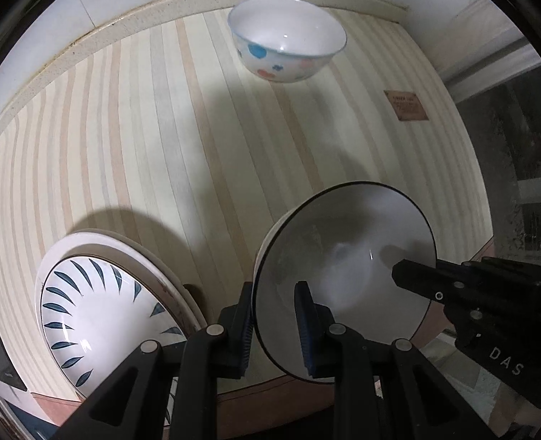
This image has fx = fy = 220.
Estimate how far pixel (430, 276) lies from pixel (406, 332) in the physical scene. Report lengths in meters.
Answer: 0.044 m
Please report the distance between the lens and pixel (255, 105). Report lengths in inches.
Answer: 7.8 in
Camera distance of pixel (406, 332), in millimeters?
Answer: 109 mm
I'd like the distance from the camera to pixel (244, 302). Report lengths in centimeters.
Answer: 9.2 cm
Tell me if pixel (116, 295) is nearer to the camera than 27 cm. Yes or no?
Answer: Yes
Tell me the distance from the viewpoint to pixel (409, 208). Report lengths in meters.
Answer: 0.112 m
